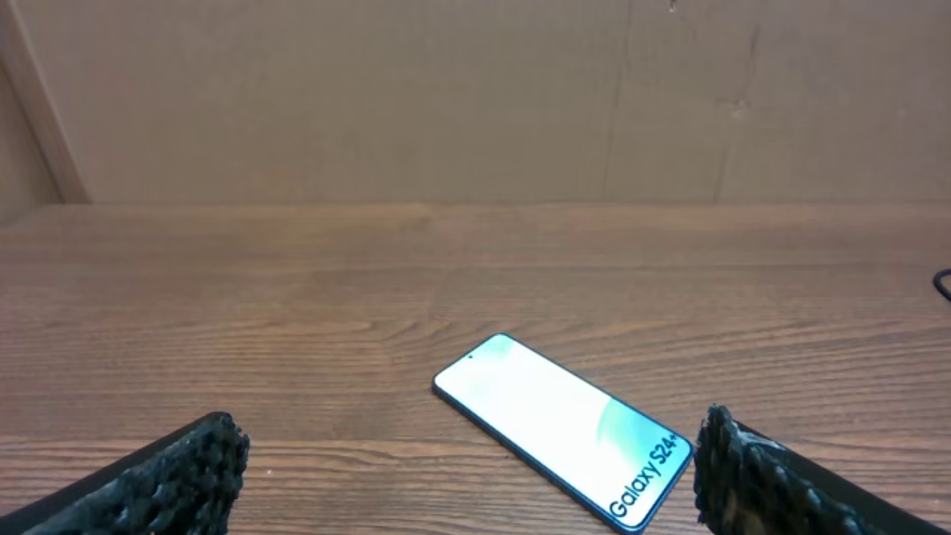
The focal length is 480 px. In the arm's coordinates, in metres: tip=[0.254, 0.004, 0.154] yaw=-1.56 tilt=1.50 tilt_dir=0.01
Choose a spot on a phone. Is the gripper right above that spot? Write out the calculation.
Phone: pixel (568, 428)
Going straight down, the gripper lands: below the picture
Offset right in the picture ~ 0.059 m
Offset up in the picture ~ 0.142 m
Picture right, in the arm's axes = (cos(yaw), sin(yaw)) = (cos(-1.56), sin(-1.56)) = (0.011, -1.000)
Picture up, in the arm's axes = (-sin(yaw), cos(yaw)) = (1.000, 0.011)
Move = offset right * picture right + offset up * picture up = 0.059 * (0.011, -1.000) + 0.142 * (1.000, 0.011) = (0.143, -0.057) m
Goal = tip + move = (0.254, 0.004) + (0.143, -0.057) = (0.397, -0.053) m
Distance to move = sqrt(0.143**2 + (-0.057)**2) = 0.154 m
Lined up (within 0.02 m)? 0.154 >= 0.02, so no
